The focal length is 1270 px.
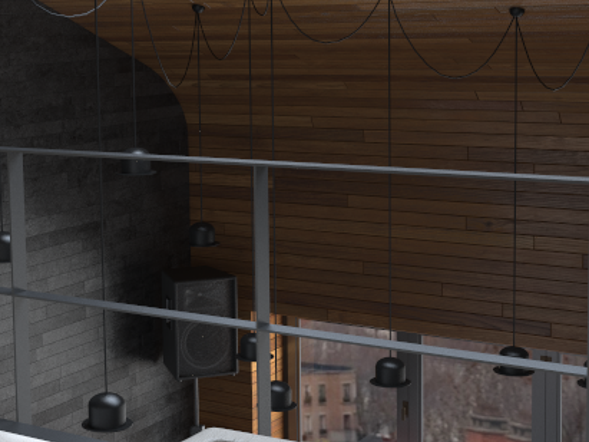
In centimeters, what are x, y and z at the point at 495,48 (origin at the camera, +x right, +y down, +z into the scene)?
(110, -96, 718)

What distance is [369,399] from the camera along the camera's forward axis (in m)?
9.34

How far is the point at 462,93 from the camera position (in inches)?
312

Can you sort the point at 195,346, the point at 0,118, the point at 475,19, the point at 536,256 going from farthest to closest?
the point at 195,346 → the point at 536,256 → the point at 0,118 → the point at 475,19

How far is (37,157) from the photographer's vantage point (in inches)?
303

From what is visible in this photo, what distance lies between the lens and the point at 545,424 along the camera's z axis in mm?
8720

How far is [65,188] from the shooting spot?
7968mm

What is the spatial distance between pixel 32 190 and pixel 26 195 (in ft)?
0.21

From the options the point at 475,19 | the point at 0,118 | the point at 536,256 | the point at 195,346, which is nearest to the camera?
the point at 475,19

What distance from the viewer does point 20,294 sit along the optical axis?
4.12 m

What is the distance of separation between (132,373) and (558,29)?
3.80 meters

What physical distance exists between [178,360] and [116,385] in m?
0.45

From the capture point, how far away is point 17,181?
410 cm

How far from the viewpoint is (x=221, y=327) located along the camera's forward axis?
874cm

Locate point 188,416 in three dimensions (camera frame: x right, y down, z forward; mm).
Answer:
(-788, 1444, 9452)

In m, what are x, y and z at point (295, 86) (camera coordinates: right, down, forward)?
(0.01, -0.88, 8.42)

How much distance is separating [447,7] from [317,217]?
8.01ft

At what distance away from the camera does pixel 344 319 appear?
8.79 m

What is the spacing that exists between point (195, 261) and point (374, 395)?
1.59 meters

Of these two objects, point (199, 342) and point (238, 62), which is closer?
point (238, 62)

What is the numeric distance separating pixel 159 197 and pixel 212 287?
77cm

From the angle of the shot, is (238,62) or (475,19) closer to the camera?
(475,19)
